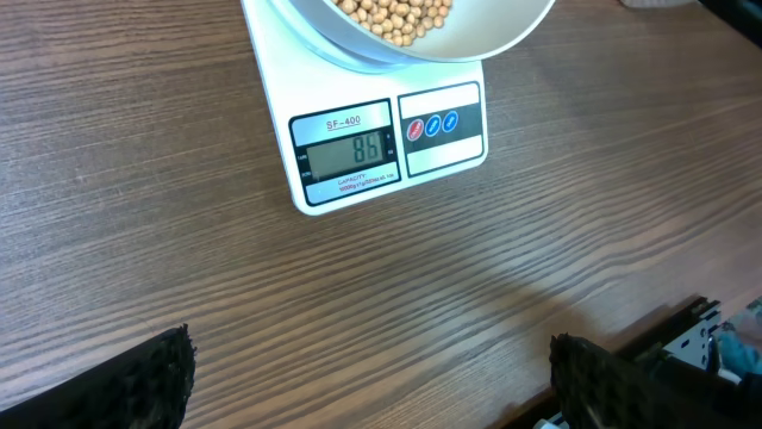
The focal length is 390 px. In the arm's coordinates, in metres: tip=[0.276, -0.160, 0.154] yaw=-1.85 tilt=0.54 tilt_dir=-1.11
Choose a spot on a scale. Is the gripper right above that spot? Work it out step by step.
Scale: at (379, 123)
Going straight down, the gripper lands at: (274, 243)
Error right in the picture ≈ 0.063 m
Error up in the picture ≈ 0.077 m
Picture right, in the arm's axes = (cos(yaw), sin(yaw)) = (cos(-1.85), sin(-1.85)) = (-0.276, -0.961)
Picture up, in the arm's axes = (-sin(yaw), cos(yaw)) = (0.961, -0.276)
Move = error right × picture right + error up × picture up = 0.063 × (-0.276, -0.961) + 0.077 × (0.961, -0.276) = (0.057, -0.082) m
Goal = tip + move = (0.276, -0.160) + (0.057, -0.082) = (0.333, -0.242) m
Length of the move = √(0.057² + (-0.082)²) = 0.100 m
Lined up (within 0.02 m)? 0.100 ≥ 0.02, so no
